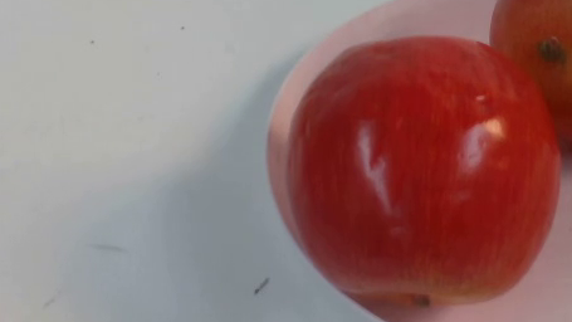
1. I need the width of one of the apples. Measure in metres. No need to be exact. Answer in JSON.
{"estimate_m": 0.08}
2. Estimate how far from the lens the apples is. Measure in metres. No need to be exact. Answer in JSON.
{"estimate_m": 0.19}
